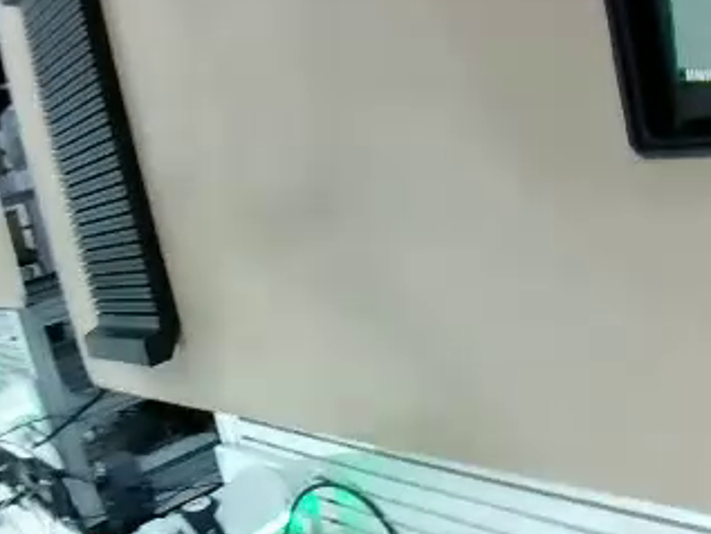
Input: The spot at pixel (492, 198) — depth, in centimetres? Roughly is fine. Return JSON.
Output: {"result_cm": 49}
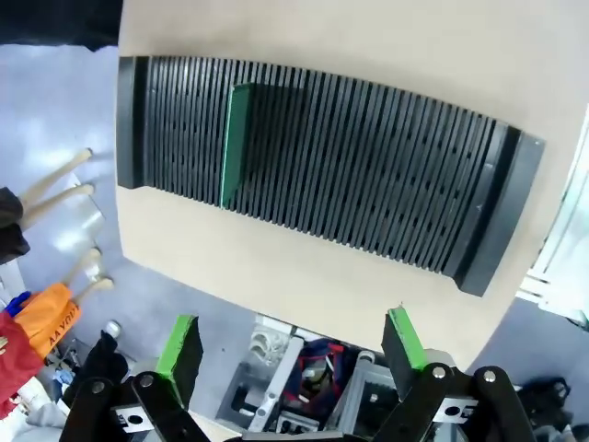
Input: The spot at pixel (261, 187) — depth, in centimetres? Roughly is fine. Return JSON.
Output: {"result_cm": 38}
